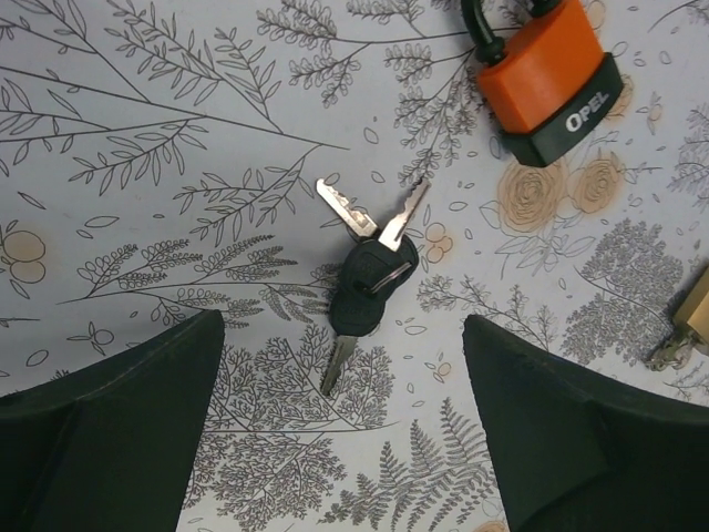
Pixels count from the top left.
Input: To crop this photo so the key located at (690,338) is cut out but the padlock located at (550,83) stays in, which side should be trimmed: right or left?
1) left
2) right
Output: 2) right
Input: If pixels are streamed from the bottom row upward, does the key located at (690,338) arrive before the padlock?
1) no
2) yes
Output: 2) yes
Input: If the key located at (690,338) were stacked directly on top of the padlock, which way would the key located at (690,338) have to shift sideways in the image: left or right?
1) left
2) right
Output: 1) left
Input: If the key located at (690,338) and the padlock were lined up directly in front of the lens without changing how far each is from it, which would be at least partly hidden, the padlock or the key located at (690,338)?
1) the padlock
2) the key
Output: 2) the key
